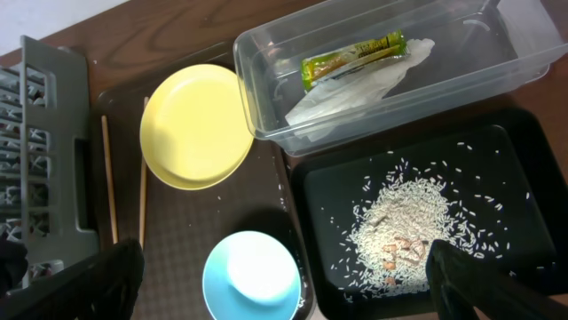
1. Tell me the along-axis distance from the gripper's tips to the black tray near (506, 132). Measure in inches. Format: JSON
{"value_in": 9.6}
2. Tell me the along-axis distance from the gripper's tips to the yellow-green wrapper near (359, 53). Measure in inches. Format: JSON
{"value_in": 12.4}
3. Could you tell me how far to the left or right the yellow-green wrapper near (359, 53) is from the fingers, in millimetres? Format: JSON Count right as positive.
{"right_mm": 97}
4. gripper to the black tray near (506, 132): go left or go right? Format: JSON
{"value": "right"}
